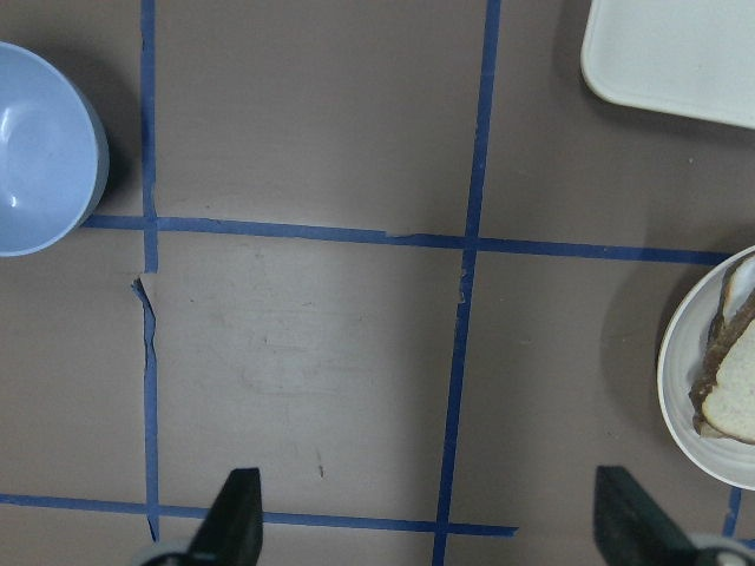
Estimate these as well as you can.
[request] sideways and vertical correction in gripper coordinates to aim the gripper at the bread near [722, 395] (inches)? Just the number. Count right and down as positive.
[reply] (+9.2, +1.9)
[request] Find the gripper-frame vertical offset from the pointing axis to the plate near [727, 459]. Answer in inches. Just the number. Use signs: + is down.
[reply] +4.3
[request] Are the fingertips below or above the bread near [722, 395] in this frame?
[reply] below
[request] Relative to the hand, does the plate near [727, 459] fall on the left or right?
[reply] right
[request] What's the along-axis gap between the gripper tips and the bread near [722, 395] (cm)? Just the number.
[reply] 23.3
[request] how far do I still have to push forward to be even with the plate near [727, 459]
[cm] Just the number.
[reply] 26.2
